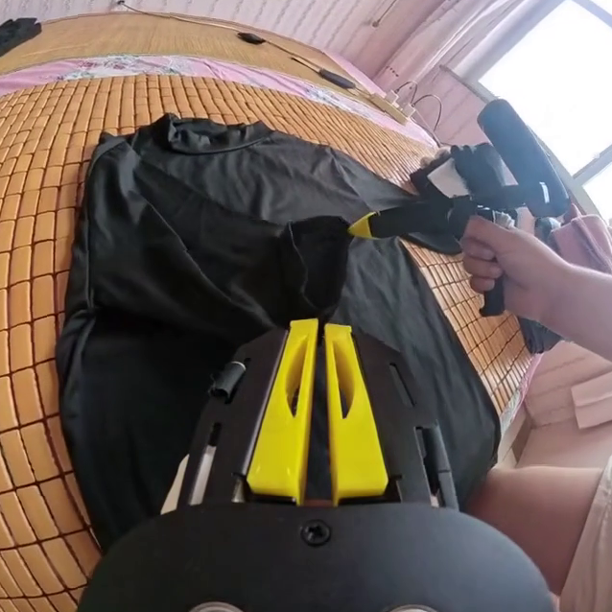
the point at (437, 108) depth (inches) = 57.3
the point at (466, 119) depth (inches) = 53.0
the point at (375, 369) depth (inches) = 3.6
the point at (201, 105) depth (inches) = 15.6
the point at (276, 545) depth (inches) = 1.6
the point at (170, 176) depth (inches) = 11.4
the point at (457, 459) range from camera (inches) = 10.7
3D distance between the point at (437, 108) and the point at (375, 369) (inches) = 84.3
